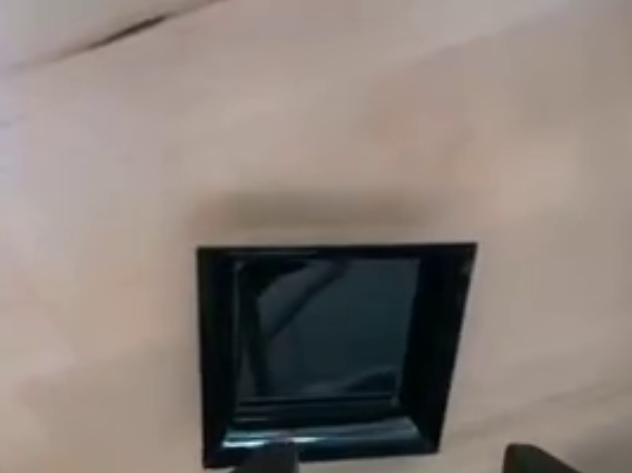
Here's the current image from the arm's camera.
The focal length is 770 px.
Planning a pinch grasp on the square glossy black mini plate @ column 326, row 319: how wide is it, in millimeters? 63 millimetres
